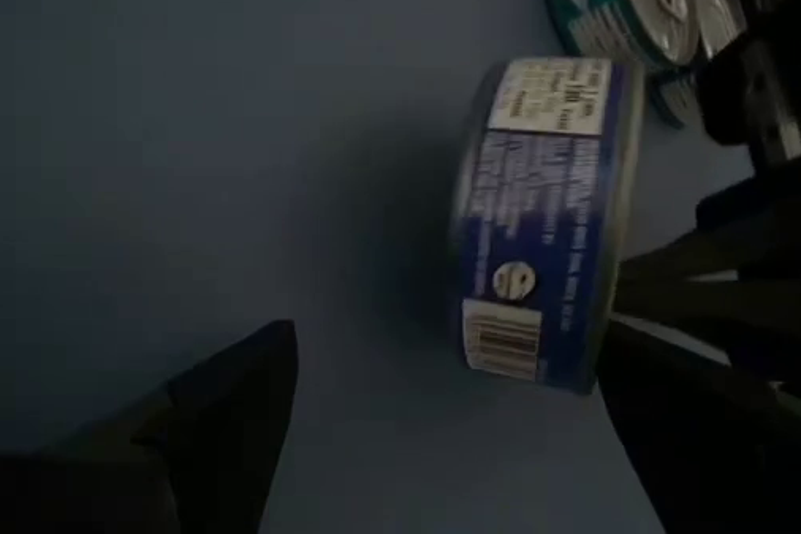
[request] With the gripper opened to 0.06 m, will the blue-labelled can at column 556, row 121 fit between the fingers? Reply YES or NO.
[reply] YES
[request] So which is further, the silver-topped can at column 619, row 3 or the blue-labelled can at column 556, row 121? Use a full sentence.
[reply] Of the silver-topped can at column 619, row 3 and the blue-labelled can at column 556, row 121, the one sitting further away is the silver-topped can.
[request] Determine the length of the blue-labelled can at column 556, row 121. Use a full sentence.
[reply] A ruler laid along the blue-labelled can at column 556, row 121 would read about 0.074 m.
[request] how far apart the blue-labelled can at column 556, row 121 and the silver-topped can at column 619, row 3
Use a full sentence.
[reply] The distance from the blue-labelled can at column 556, row 121 to the silver-topped can at column 619, row 3 is 0.148 m.
